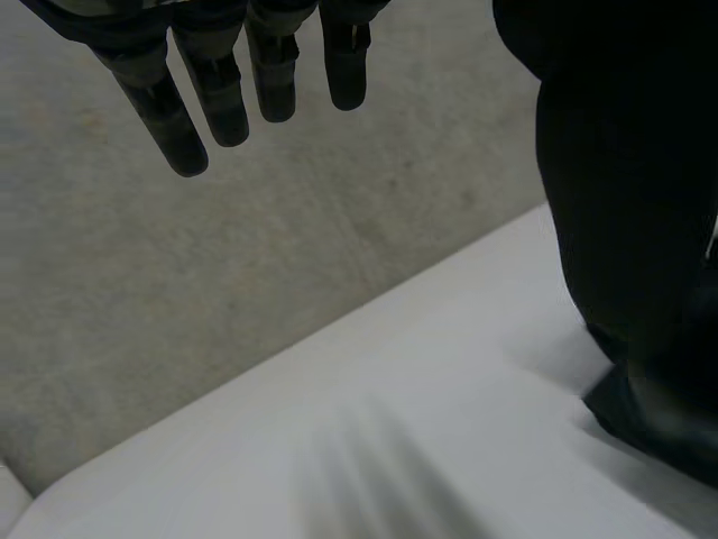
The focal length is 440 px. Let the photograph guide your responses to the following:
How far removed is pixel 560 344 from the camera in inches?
14.01

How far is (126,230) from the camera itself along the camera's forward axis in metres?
0.60

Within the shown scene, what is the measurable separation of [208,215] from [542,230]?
48.3 centimetres

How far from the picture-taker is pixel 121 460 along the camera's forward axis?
1.846 ft

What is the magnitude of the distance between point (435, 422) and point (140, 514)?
0.968ft

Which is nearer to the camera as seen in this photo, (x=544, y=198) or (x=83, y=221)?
(x=83, y=221)

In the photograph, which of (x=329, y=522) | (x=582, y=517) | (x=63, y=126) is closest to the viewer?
(x=582, y=517)

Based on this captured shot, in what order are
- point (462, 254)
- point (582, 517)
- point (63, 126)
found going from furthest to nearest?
point (462, 254) → point (63, 126) → point (582, 517)

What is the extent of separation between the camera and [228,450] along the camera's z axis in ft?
1.47

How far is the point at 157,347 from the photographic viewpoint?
24.99 inches

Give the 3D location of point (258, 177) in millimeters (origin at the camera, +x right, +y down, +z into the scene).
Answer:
(-149, -140, 645)

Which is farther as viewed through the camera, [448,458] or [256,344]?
[256,344]

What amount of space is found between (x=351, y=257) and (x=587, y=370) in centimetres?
43.5

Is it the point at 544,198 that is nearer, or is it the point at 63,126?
the point at 63,126

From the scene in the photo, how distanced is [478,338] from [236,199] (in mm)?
403

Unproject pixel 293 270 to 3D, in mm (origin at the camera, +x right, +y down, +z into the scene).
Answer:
(-102, -5, 675)

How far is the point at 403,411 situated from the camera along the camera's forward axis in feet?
1.21

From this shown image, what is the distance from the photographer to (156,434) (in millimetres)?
601

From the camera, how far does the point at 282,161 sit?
25.65 inches

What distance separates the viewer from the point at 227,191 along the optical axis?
63.5cm

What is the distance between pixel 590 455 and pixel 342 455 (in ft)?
0.60

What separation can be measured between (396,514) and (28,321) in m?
0.57

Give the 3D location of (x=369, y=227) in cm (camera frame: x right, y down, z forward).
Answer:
(1.5, -7.3, 70.1)
